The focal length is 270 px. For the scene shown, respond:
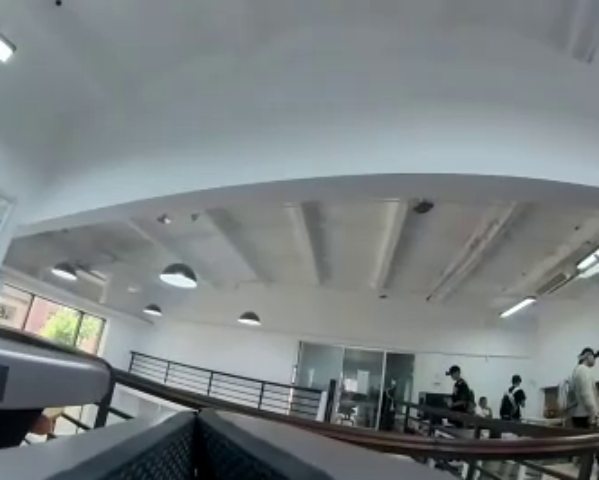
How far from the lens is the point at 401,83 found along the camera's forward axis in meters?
1.78

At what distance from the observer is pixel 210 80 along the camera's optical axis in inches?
86.61

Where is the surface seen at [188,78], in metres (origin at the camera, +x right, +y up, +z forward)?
(-0.931, 1.566, 2.283)

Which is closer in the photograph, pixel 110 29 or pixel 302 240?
pixel 110 29

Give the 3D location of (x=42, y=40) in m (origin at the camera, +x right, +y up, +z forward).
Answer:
(-2.137, 2.034, 1.532)

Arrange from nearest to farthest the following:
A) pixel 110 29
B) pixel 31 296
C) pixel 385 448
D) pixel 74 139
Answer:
pixel 385 448 → pixel 110 29 → pixel 74 139 → pixel 31 296

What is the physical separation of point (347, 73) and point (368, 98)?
34.9cm

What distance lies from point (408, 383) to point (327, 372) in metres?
1.67

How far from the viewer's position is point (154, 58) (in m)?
2.17

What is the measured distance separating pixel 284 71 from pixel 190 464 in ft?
7.99

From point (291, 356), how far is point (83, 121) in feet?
17.30

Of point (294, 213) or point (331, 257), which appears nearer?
point (294, 213)

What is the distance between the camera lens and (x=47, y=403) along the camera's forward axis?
78 millimetres

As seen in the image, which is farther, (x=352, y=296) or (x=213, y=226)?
(x=352, y=296)

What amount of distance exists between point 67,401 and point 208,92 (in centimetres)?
250.8

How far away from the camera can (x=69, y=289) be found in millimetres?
4079

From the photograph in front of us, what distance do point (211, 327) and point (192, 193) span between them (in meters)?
4.42

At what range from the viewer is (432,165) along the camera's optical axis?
55.64 inches

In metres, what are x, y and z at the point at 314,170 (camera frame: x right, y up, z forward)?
(0.089, 0.367, 1.502)

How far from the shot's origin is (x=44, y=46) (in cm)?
158.0

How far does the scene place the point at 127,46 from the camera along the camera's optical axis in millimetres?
1994

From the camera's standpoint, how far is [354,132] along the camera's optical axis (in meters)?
1.61

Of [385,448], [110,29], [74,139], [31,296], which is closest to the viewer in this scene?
[385,448]
